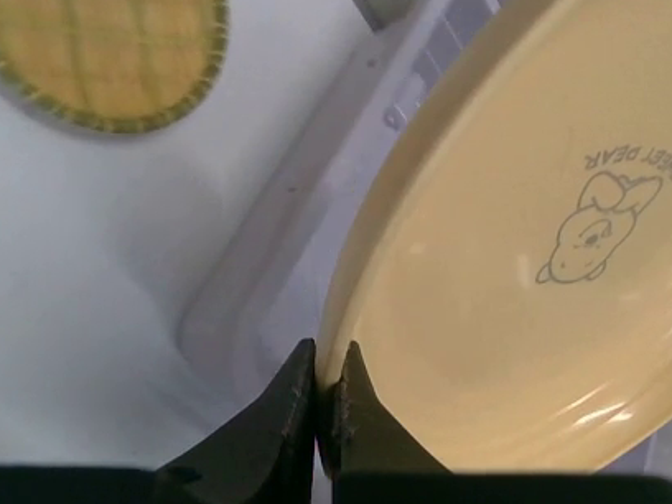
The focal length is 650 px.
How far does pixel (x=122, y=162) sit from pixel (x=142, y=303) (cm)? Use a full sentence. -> The straight-line distance between pixel (x=142, y=303) and pixel (x=122, y=162) is 9.0 centimetres.
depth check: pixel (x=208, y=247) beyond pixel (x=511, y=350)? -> yes
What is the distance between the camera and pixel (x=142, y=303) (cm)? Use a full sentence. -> From where the picture was taken, pixel (x=142, y=303) is about 41.7 centimetres away.
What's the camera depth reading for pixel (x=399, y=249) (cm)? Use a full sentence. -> The distance between the lens and pixel (x=399, y=249) is 14.1 centimetres.
